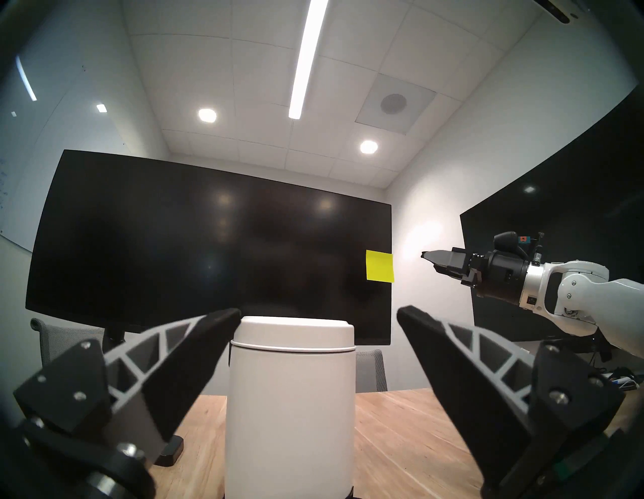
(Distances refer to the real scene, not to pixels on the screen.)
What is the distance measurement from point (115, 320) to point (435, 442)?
72.9cm

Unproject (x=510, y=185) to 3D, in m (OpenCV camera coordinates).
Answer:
(1.191, -0.389, 1.389)

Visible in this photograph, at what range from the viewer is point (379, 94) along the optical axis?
7.003 feet

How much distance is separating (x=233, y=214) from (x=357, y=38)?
195.3cm

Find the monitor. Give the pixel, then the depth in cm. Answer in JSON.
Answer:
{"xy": [209, 250], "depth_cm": 48.7}

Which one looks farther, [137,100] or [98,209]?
[137,100]

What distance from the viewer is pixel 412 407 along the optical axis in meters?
0.78

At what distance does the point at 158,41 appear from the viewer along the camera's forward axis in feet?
5.31

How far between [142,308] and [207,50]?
229.4 cm

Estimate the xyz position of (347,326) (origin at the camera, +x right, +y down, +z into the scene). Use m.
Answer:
(0.035, 0.100, 0.308)

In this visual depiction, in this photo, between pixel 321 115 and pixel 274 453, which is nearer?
pixel 274 453

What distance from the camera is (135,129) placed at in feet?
7.04

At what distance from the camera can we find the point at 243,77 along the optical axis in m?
2.03

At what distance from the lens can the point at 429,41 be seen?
1.58 metres

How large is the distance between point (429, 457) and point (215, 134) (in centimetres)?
327.9

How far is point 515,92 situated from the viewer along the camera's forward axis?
144.9 cm

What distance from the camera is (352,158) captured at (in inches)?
119.05

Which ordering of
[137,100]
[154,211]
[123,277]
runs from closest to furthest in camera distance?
[123,277], [154,211], [137,100]
